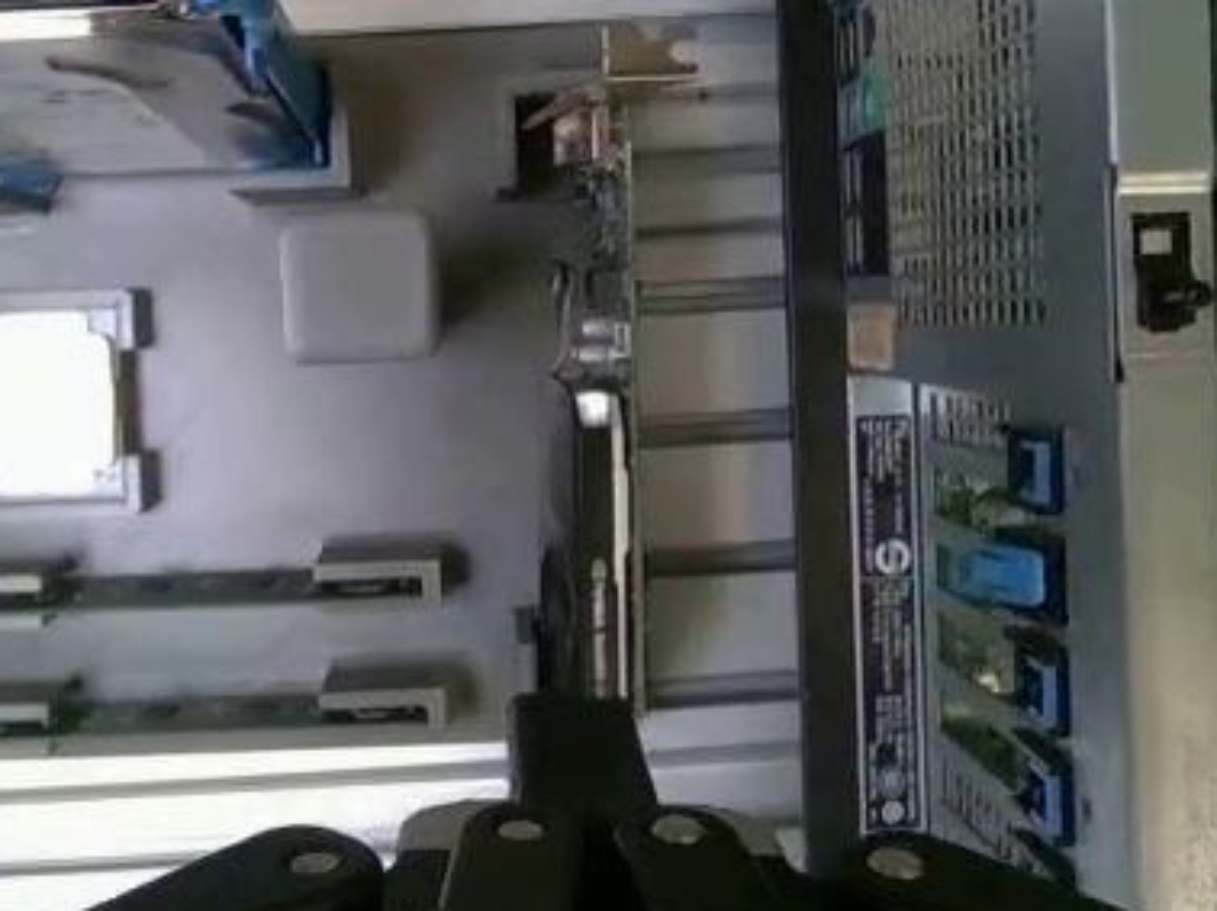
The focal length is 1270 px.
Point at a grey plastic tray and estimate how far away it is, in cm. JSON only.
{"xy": [449, 494], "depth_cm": 37.0}
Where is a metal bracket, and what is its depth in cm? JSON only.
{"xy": [648, 53], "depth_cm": 25.2}
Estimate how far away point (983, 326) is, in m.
0.264
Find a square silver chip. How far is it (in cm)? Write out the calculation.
Location: (43, 400)
Endpoints: (50, 294), (54, 503)
Size in the image = sqrt((54 - 50)^2 + (503 - 294)^2) = 209 px
Real size: about 6.0 cm
Depth = focal length * real size / size in the image = 1270 * 6.0 / 209 = 36.5 cm
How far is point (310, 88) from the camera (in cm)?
32.0
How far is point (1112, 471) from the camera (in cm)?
21.0
